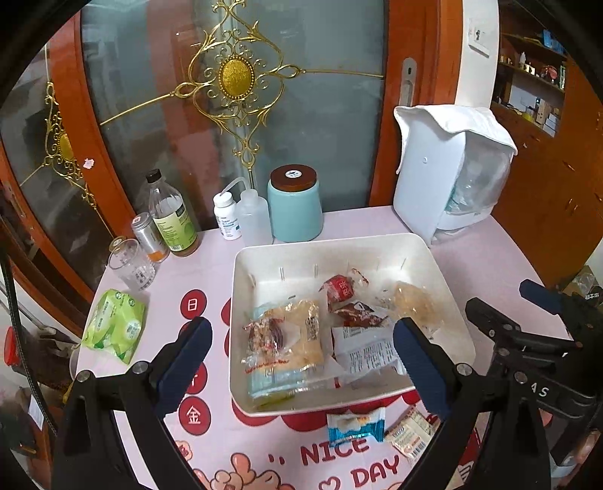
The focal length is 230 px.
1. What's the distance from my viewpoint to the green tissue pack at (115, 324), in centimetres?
~31.0cm
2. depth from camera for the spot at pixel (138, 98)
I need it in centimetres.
~28.5cm
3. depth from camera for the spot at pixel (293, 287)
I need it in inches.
~16.1in
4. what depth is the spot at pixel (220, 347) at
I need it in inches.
~13.3in
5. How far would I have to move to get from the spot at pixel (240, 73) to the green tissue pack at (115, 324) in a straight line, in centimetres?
~50.4cm
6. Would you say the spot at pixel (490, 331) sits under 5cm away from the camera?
no
